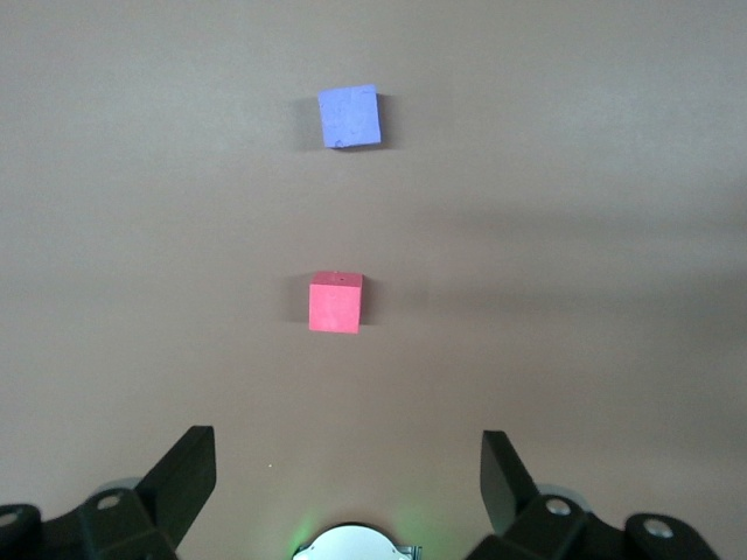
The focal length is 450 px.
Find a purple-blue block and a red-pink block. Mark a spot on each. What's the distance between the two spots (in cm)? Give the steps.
Purple-blue block: at (348, 110), depth: about 48.0 cm
Red-pink block: at (333, 291), depth: about 53.6 cm
Gap across the image: about 19.4 cm
Depth gap = 53.6 - 48.0 = 5.6 cm
Straight-line distance = sqrt(gap across the image^2 + depth gap^2) = sqrt(19.4^2 + 5.6^2) = 20.2 cm
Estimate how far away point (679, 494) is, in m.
0.678
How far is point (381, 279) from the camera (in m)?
0.591
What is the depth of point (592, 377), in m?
0.627
